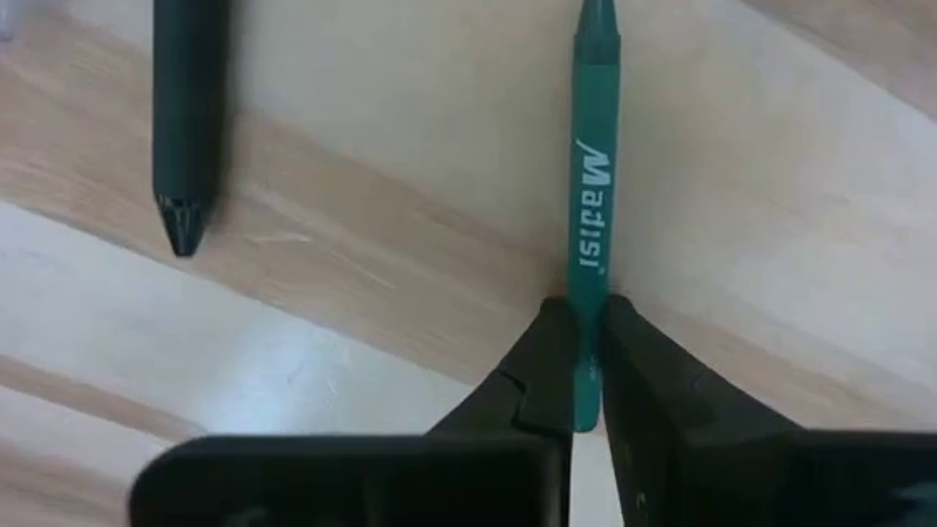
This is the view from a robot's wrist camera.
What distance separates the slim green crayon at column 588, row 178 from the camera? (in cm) About 9 cm
